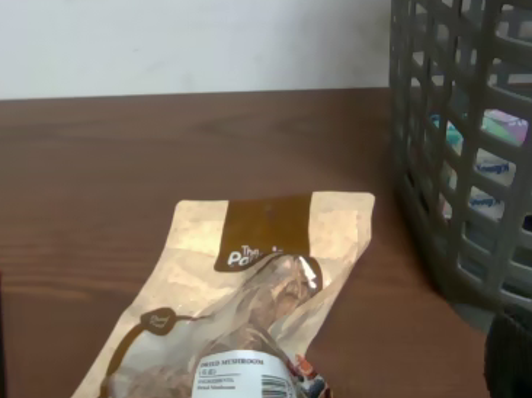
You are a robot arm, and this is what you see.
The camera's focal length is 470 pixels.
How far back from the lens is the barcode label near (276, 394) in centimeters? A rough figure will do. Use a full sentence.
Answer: From the lens, the barcode label near (276, 394) is about 21 cm away.
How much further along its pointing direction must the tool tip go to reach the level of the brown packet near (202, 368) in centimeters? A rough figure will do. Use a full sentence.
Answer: The remaining forward travel before the fingers are even with the brown packet near (202, 368) is 9 cm.
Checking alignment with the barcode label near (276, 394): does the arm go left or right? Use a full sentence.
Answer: Measured against the claw, the barcode label near (276, 394) lies right.
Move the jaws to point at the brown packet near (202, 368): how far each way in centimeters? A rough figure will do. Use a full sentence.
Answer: The planar move that aligns the end effector with the brown packet near (202, 368) is 1 cm left and 11 cm down.
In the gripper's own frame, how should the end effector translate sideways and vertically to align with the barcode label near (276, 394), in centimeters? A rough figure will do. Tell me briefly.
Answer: It's 3 cm right and 11 cm down.
